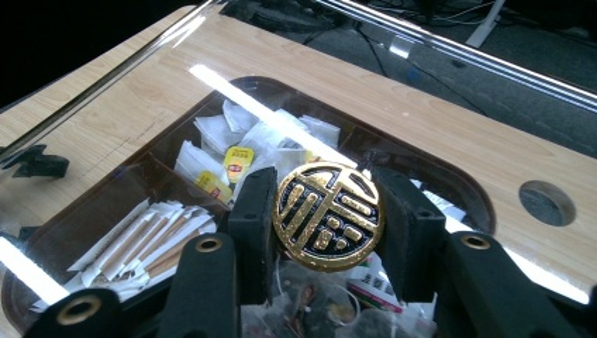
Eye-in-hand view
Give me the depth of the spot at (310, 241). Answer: 8.5 centimetres
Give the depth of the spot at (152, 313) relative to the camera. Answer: 6.2 centimetres
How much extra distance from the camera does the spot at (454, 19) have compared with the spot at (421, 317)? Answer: 142.0 centimetres
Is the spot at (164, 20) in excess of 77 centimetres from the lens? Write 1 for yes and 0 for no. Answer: 0
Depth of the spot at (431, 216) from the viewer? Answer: 7.2 centimetres
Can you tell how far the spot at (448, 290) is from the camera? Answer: 6.9 centimetres
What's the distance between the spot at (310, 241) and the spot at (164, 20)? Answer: 49.2 centimetres
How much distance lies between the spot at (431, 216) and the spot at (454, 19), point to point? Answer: 190.6 centimetres
